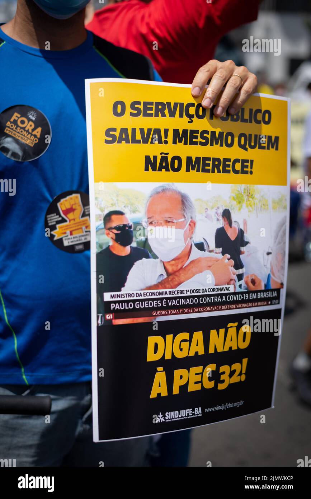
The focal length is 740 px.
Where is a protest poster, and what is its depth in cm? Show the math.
Position in the image: (180, 256)
Edge pixels: (180, 428), (188, 86)
Size in pixels = sqrt((188 - 180)^2 + (428 - 86)^2) = 342 px
Actual size: about 42.0 cm
Depth = focal length * actual size / size in pixels = 740 * 42.0 / 342 = 90.9 cm
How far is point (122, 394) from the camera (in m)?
0.898
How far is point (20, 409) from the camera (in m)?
0.892
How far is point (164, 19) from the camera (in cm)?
101.3
